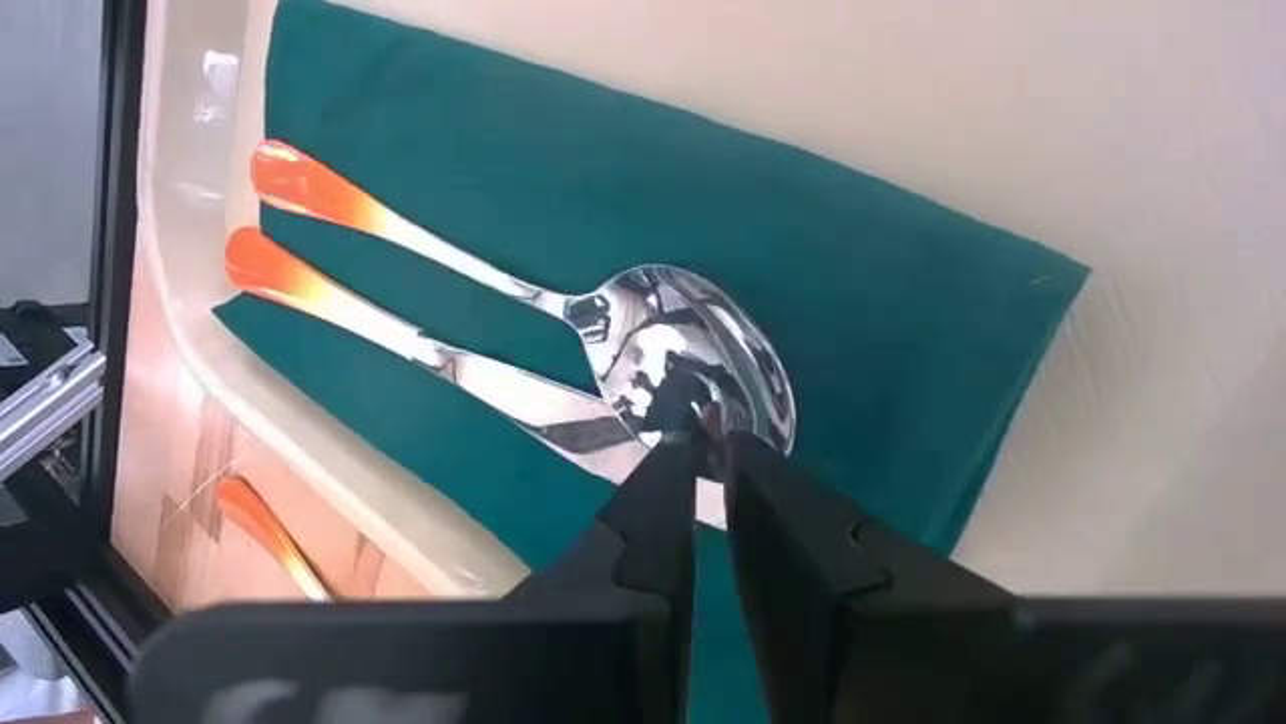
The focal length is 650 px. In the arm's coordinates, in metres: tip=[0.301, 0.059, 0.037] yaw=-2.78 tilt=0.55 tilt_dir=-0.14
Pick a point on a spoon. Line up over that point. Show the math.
Spoon: at (684, 363)
Where the gripper would land: (757, 433)
Error right in the picture ≈ -0.017 m
Error up in the picture ≈ 0.014 m
Picture right, in the arm's axes = (cos(yaw), sin(yaw)) = (cos(-2.78), sin(-2.78)) = (-0.935, -0.354)
Picture up, in the arm's axes = (-sin(yaw), cos(yaw)) = (0.354, -0.935)
Move = error right * picture right + error up * picture up = -0.017 * (-0.935, -0.354) + 0.014 * (0.354, -0.935) = (0.021, -0.007) m
Goal = tip + move = (0.301, 0.059) + (0.021, -0.007) = (0.322, 0.052) m
Distance to move = sqrt(0.021^2 + (-0.007)^2) = 0.022 m
Lined up before the move (within 0.02 m)? 0.022 >= 0.02, so no
